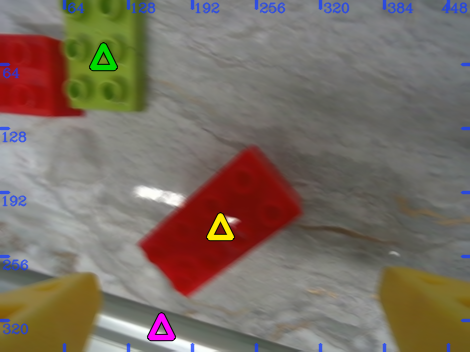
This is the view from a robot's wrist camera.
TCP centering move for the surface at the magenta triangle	4.2cm left, 7.0cm down.
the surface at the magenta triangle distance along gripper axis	3.7cm.
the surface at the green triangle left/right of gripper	Left.
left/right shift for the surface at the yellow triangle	0.7cm left.
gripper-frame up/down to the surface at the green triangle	6.7cm up.
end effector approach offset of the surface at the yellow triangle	2.3cm.
